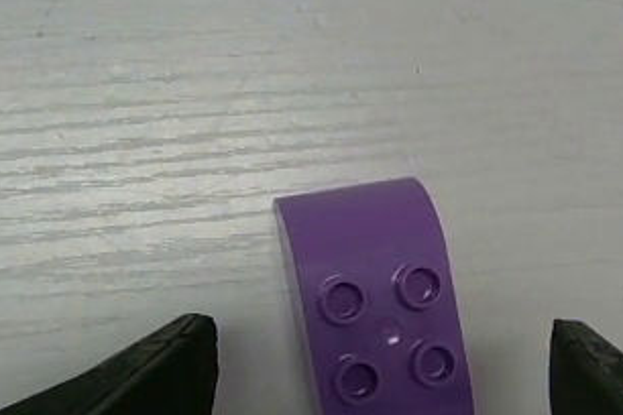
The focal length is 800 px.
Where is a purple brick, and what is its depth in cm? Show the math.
Position in the image: (379, 304)
Endpoints: (306, 339), (457, 313)
Span in the image = √((457 − 306)² + (339 − 313)²) = 153 px
Physical span ≈ 3.1 cm
Distance from the camera = focal length × physical span ÷ span in the image = 800 × 3.1 ÷ 153 = 16.2 cm
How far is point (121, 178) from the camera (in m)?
0.168
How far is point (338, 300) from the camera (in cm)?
15.9
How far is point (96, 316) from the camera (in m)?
0.166
